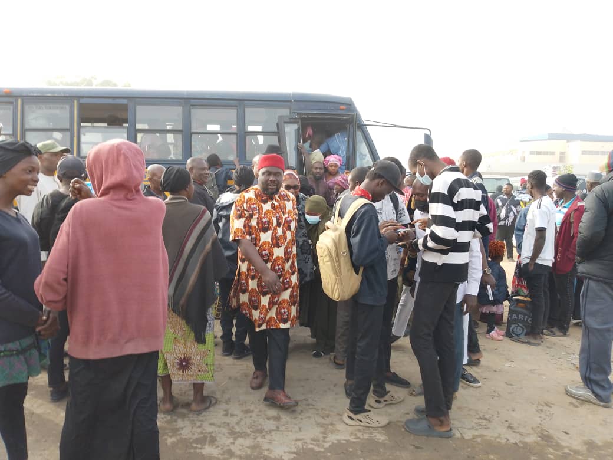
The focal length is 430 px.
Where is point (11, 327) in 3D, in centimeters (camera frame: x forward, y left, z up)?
(215, 146, -48)

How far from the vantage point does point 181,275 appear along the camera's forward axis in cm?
315

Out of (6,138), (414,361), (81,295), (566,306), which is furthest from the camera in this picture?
(6,138)

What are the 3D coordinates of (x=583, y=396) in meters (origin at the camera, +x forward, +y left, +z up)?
(3.78, -2.41, -1.45)

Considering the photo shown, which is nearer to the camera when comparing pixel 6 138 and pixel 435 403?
pixel 435 403

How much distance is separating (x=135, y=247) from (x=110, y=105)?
681cm

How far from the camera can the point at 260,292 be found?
3469mm

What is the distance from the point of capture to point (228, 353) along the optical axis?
181 inches

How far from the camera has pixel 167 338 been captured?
3.37m

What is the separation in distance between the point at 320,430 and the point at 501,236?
399 inches

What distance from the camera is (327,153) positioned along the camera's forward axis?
784cm

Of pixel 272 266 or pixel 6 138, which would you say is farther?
pixel 6 138

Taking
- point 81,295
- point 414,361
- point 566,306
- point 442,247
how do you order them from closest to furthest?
1. point 81,295
2. point 442,247
3. point 414,361
4. point 566,306

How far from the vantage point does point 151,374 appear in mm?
2229

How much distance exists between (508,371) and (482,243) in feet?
4.73

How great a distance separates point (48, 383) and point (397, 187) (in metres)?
3.23

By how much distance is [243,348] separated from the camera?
4559 millimetres

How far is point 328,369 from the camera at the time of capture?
14.0ft

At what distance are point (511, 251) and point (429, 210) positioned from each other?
33.3ft

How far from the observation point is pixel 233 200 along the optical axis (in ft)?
13.3

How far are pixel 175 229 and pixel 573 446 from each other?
3.23 metres

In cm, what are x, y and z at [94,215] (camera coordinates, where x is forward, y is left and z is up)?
(196, 96, 7)

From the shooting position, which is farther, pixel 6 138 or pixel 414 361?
pixel 6 138
